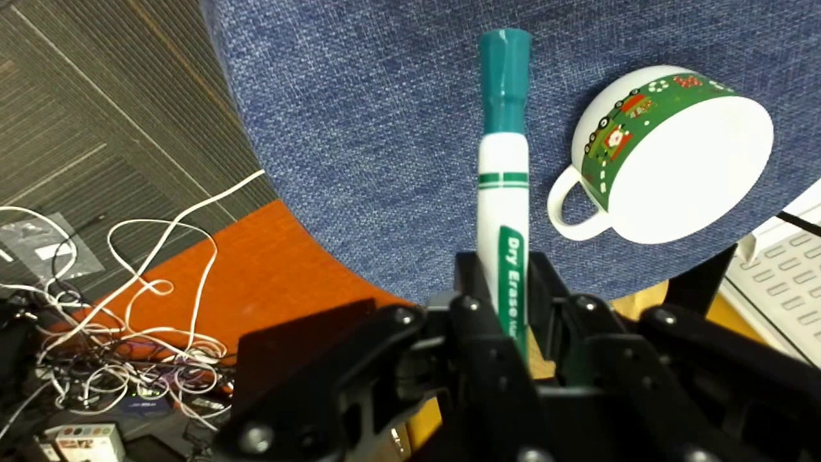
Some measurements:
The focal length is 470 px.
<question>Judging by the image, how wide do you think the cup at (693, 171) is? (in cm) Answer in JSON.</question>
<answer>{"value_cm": 13.5}</answer>
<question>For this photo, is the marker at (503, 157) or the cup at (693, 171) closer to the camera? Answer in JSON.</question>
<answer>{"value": "marker"}</answer>
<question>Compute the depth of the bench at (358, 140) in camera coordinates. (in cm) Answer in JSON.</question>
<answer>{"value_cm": 35.7}</answer>
